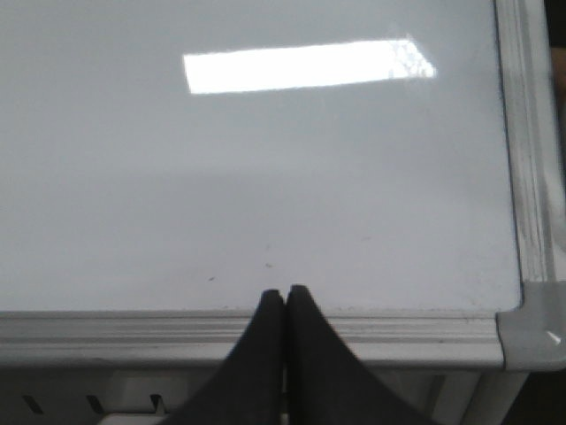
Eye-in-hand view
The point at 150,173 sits 20 centimetres from the camera.
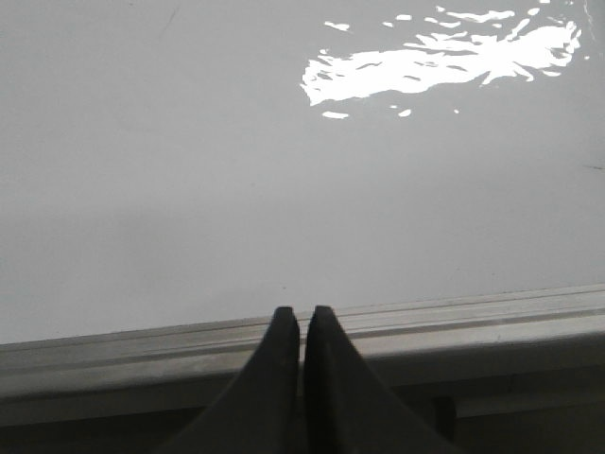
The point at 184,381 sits 15 centimetres from the camera.
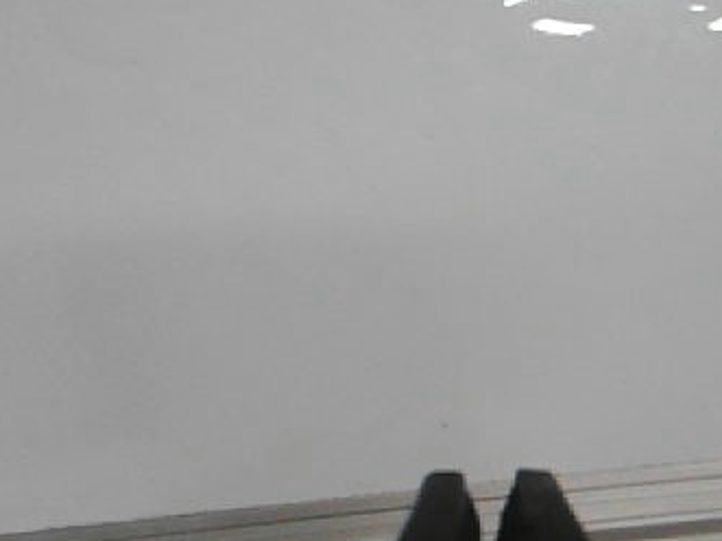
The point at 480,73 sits 20 centimetres from the camera.
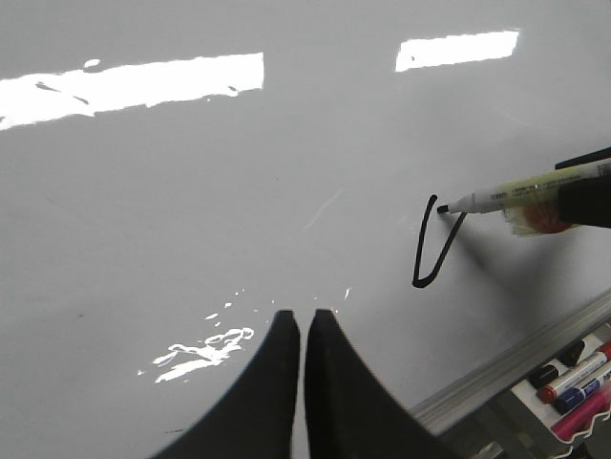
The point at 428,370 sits 28 centimetres from the camera.
